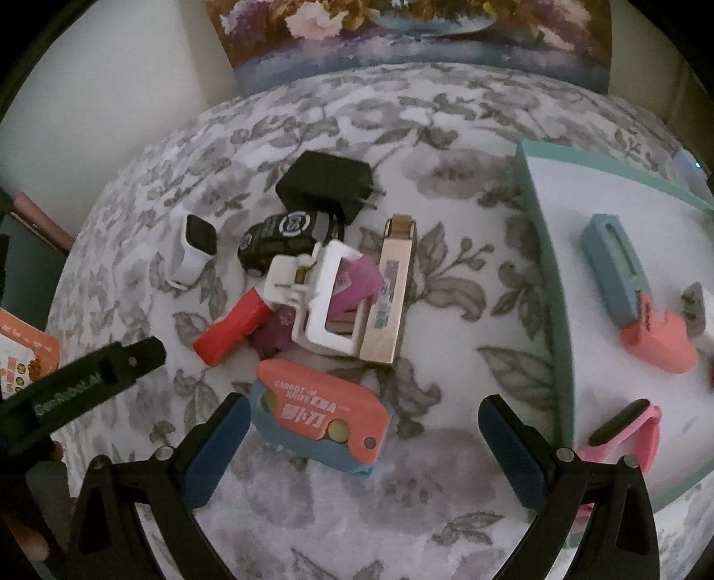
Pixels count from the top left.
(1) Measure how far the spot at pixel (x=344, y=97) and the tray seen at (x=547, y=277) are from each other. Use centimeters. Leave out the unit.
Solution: 27.7
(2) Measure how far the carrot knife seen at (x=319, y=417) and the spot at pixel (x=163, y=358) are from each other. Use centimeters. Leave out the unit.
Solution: 10.6
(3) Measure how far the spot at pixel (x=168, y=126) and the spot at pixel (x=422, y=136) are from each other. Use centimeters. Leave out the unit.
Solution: 58.4
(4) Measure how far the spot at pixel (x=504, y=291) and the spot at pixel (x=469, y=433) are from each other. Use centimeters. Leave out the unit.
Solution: 7.6
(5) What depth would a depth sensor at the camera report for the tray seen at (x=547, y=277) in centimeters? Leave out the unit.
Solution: 11.9
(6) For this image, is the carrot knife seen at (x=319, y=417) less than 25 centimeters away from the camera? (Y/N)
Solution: Y
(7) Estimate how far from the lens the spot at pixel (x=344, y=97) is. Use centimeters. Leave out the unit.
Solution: 23.5
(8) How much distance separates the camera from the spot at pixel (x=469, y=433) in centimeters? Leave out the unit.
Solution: 11.5
